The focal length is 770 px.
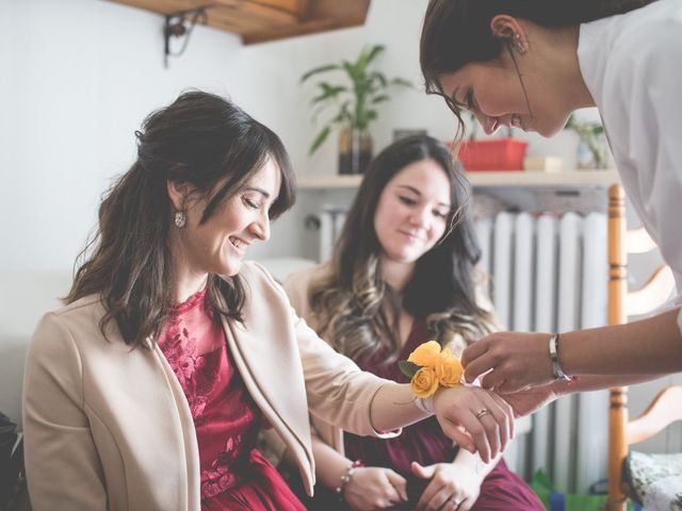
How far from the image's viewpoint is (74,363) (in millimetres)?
1258

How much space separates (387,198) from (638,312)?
75 centimetres

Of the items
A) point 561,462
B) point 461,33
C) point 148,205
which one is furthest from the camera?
point 561,462

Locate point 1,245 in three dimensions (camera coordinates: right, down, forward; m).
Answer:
(-0.94, -0.03, 2.14)

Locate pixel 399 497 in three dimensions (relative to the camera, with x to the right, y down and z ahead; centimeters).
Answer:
(13, 53, 170)

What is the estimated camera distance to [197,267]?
142 centimetres

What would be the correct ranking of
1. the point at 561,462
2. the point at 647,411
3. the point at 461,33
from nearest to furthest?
the point at 461,33 < the point at 647,411 < the point at 561,462

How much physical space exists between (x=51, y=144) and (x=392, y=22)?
1.57 meters

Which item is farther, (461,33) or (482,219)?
(482,219)

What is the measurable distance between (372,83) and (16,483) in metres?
2.25

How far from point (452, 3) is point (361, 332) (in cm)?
101

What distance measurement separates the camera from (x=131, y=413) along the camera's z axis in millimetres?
1271

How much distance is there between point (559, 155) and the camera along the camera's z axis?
9.52 feet

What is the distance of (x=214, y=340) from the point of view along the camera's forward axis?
1485mm

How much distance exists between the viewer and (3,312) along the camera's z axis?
5.37 ft

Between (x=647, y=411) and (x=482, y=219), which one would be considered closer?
(x=647, y=411)

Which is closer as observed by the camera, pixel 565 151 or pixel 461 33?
pixel 461 33

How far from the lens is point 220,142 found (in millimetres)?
1346

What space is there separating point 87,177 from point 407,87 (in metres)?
1.42

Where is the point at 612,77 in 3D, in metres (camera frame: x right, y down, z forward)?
(0.35, -0.23, 0.99)

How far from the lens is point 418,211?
80.0 inches

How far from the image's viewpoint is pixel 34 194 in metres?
2.21

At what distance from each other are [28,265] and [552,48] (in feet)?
5.47
